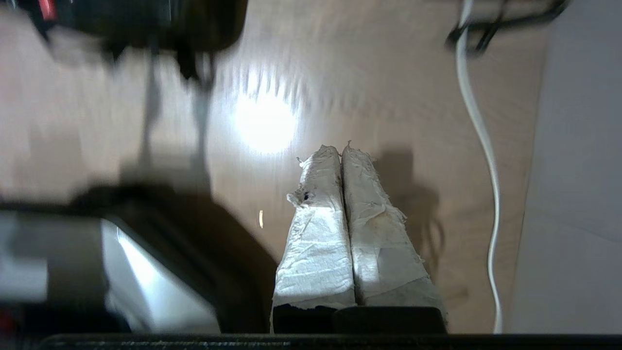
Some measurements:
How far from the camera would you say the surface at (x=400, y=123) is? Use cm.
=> ~56.6 centimeters
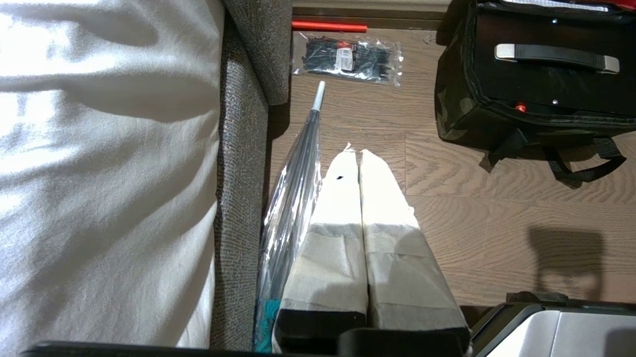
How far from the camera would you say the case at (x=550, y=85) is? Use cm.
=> ~57.6 centimeters
